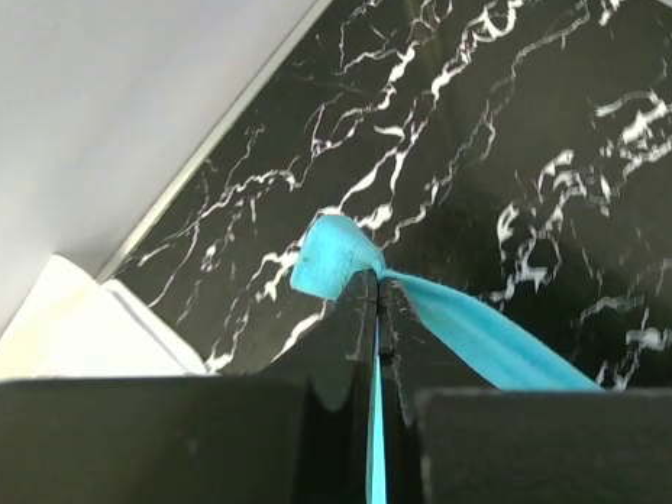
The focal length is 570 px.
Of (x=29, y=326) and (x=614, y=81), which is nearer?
(x=614, y=81)

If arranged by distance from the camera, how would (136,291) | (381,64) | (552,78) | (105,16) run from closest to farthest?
1. (105,16)
2. (552,78)
3. (381,64)
4. (136,291)

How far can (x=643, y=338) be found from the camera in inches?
13.49

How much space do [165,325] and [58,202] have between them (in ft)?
0.387

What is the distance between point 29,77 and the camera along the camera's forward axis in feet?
1.121

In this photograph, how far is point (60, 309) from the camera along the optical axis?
1.499ft

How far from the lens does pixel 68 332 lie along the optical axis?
44.9 cm

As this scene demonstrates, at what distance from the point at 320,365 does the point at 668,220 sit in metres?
0.341

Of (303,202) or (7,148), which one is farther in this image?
(303,202)

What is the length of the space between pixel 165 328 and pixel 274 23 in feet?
0.821

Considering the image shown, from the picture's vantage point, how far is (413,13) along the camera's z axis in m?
0.419

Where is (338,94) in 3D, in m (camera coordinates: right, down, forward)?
(0.002, -0.120, 0.426)

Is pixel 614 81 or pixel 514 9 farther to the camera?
pixel 514 9

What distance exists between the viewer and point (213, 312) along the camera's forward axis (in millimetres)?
428

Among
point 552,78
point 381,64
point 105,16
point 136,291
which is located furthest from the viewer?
point 136,291

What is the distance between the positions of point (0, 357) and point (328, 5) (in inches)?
14.82

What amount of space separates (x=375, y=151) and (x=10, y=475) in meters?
0.391

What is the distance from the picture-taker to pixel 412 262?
391 millimetres

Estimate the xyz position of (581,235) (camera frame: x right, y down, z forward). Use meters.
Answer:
(0.163, -0.011, 0.362)

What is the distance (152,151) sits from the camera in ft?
1.487

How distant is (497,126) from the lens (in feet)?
1.274

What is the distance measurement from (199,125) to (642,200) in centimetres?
33.4

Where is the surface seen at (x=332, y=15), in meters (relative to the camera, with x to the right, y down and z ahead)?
(-0.003, -0.187, 0.438)
